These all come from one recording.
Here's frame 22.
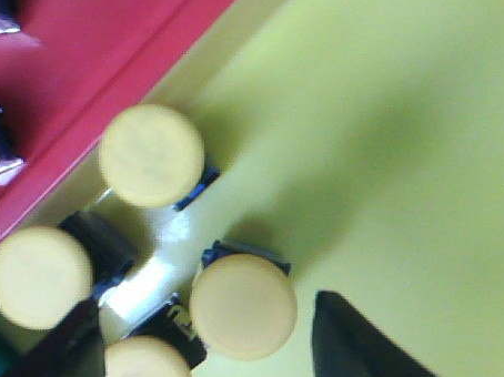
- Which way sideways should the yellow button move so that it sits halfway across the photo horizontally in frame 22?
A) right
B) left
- A
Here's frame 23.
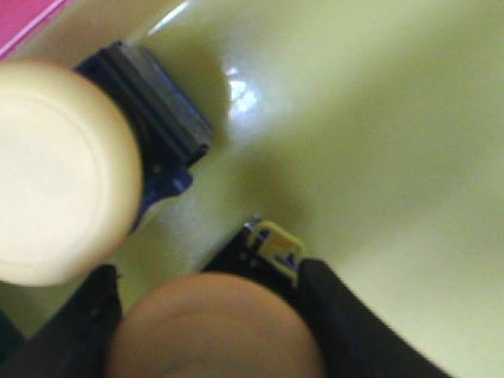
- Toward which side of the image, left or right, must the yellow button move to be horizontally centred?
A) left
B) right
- B
